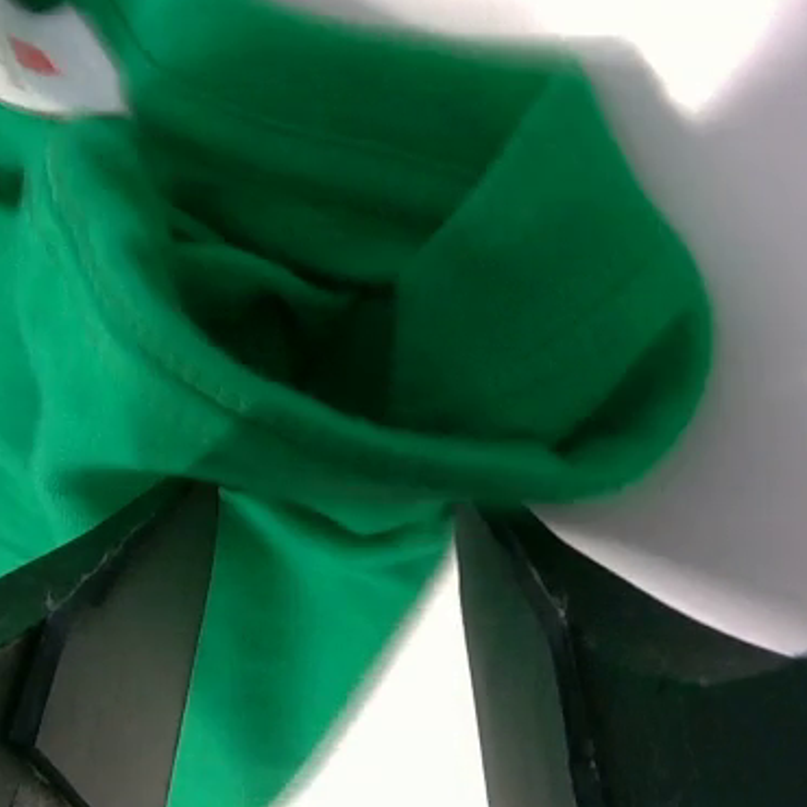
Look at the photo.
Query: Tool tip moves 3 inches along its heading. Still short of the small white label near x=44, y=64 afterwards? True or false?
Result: false
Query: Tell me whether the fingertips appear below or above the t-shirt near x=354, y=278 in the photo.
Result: below
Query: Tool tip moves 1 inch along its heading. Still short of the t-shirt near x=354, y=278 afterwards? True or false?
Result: false
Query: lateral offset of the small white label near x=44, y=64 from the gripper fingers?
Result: left by 4.9 centimetres
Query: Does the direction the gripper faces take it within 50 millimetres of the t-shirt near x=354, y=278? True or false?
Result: true
